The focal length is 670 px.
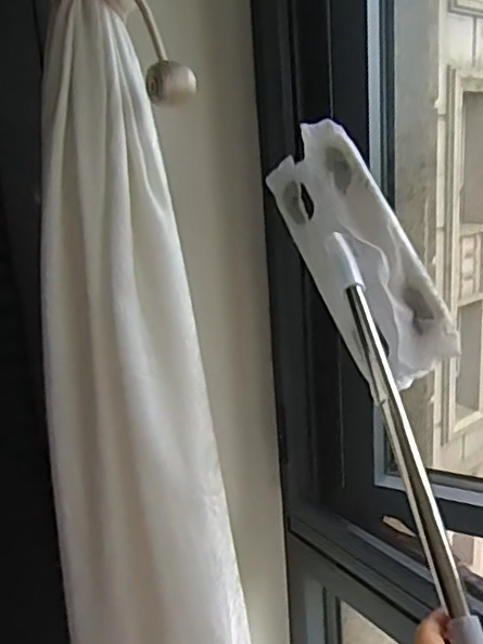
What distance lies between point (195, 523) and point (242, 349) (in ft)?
1.430

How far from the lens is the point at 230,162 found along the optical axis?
2.864ft

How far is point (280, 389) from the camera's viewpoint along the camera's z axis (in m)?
0.942

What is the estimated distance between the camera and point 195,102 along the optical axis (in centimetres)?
82.1

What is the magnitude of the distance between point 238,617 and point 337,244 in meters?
0.363

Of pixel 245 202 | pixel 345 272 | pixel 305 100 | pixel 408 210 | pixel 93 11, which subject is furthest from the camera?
pixel 408 210

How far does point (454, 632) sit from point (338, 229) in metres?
0.400

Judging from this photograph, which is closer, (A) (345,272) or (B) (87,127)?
(B) (87,127)

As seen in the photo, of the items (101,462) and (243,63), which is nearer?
(101,462)

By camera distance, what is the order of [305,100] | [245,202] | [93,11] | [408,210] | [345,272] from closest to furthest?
[93,11] < [345,272] < [305,100] < [245,202] < [408,210]

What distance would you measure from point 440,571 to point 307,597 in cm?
65.5

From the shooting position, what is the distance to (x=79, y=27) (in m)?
0.483

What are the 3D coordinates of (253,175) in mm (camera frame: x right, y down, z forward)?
(17, -191, 897)

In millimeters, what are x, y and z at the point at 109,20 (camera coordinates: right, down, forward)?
(-89, -205, 484)

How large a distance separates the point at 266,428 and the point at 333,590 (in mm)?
289

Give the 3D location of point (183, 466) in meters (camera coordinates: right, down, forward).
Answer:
(-0.044, 0.111, 0.510)

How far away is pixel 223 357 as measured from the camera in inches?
36.41

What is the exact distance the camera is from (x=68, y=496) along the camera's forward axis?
53.3 cm

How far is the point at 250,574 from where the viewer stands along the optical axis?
3.277 ft

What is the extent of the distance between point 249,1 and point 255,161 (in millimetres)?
192

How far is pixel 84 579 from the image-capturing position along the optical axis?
0.543 m

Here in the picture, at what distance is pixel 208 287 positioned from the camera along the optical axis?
89.3 cm

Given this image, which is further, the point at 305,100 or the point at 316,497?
the point at 316,497
